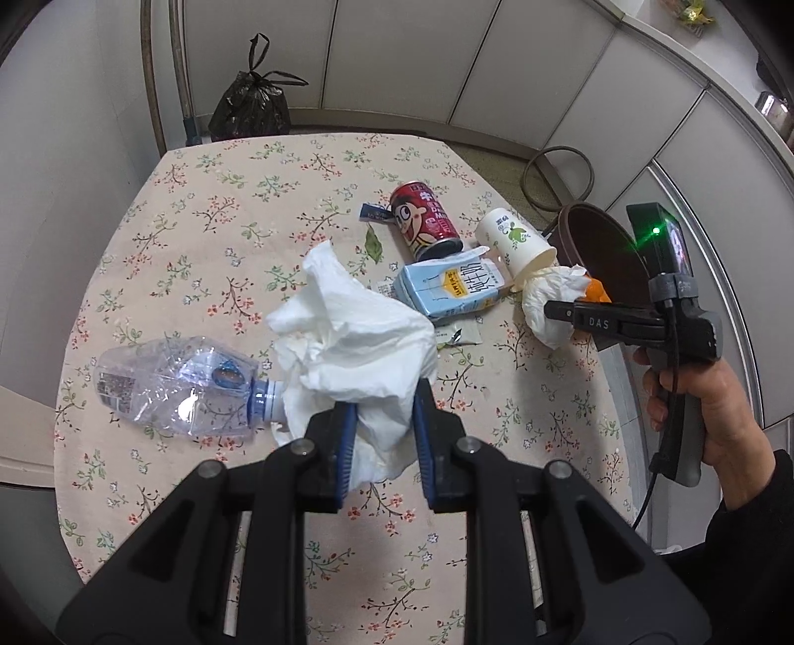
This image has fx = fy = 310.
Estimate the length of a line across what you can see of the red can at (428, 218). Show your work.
True size ≈ 4.8 cm
Opposite edges: (402, 232), (444, 211)
Size in the image = √((444 - 402)² + (232 - 211)²) = 47 px
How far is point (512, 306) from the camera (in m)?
0.33
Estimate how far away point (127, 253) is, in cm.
24.7
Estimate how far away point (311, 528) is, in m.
0.19
